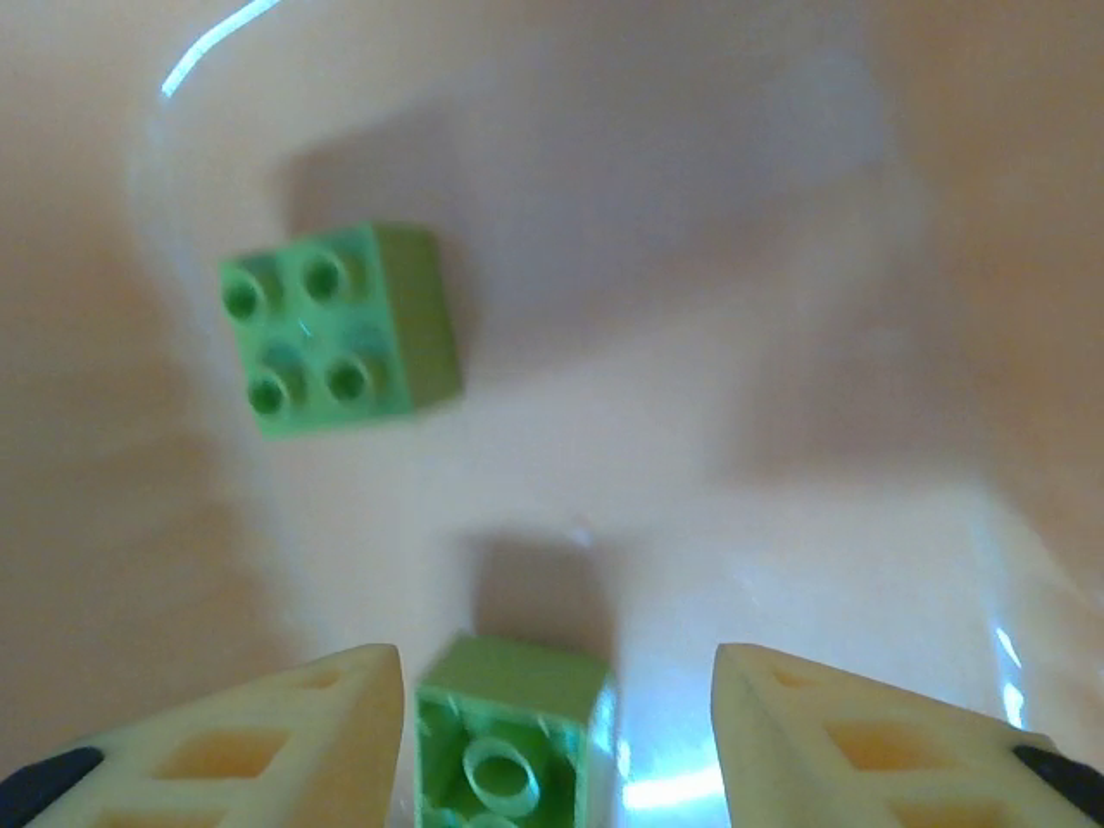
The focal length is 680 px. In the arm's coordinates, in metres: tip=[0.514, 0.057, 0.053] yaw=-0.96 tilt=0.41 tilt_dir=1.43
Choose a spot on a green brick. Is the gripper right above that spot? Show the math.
Green brick: pixel (509, 742)
Spot straight below the gripper: (613, 577)
Error right in the image: about -0.012 m
Error up in the image: about -0.020 m
Image right, in the arm's axes = (cos(yaw), sin(yaw)) = (cos(-0.96), sin(-0.96)) = (0.574, -0.819)
Image up, in the arm's axes = (-sin(yaw), cos(yaw)) = (0.819, 0.574)
Move = error right * image right + error up * image up = -0.012 * (0.574, -0.819) + (-0.020) * (0.819, 0.574) = (-0.023, -0.002) m
New position = tip + move = (0.514, 0.057) + (-0.023, -0.002) = (0.491, 0.055) m
Distance to move = sqrt((-0.023)^2 + (-0.002)^2) = 0.023 m
Lined up (within 0.02 m)? 0.023 >= 0.02, so no
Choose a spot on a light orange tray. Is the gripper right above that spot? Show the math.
Light orange tray: pixel (777, 259)
Spot straight below the gripper: (613, 577)
Error right in the image: about 0.027 m
Error up in the image: about 0.057 m
Image right, in the arm's axes = (cos(yaw), sin(yaw)) = (cos(-0.96), sin(-0.96)) = (0.574, -0.819)
Image up, in the arm's axes = (-sin(yaw), cos(yaw)) = (0.819, 0.574)
Move = error right * image right + error up * image up = 0.027 * (0.574, -0.819) + 0.057 * (0.819, 0.574) = (0.062, 0.011) m
New position = tip + move = (0.514, 0.057) + (0.062, 0.011) = (0.576, 0.068) m
Distance to move = sqrt(0.062^2 + 0.011^2) = 0.063 m
Lined up (within 0.02 m)? 0.063 >= 0.02, so no
